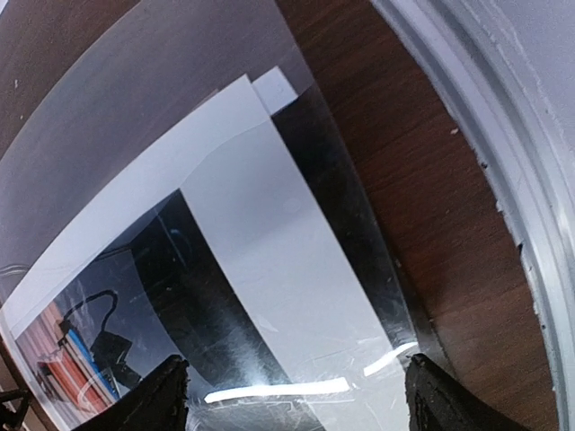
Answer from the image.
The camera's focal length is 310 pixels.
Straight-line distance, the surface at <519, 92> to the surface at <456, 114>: 7.0 centimetres.
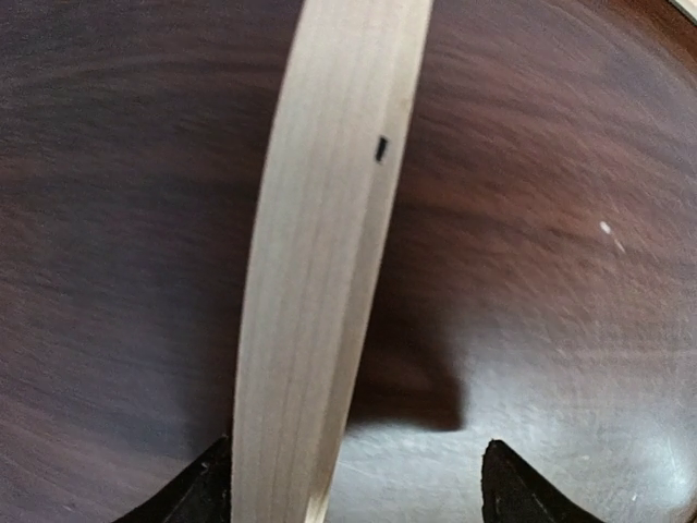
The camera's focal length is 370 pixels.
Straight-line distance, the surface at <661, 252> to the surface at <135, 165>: 16.8 centimetres.
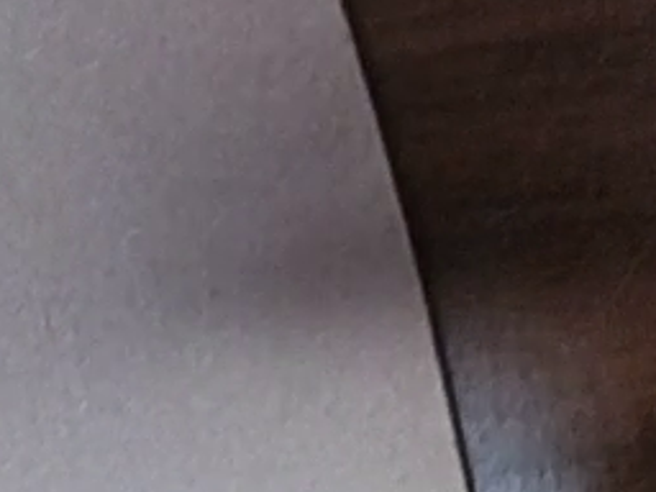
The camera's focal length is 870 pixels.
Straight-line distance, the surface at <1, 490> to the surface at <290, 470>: 6.1 centimetres.
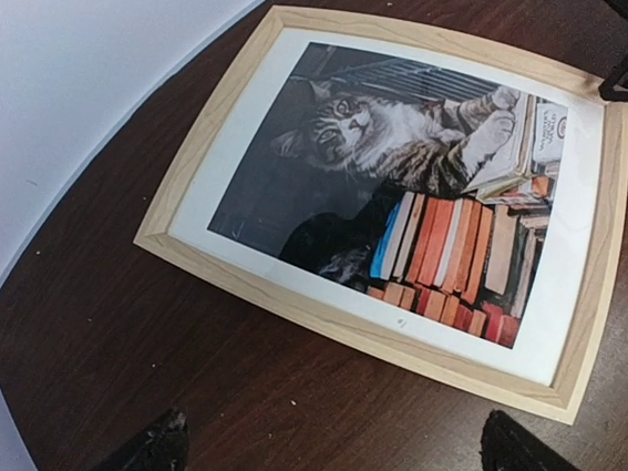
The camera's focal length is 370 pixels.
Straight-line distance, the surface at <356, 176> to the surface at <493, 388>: 22.8 centimetres.
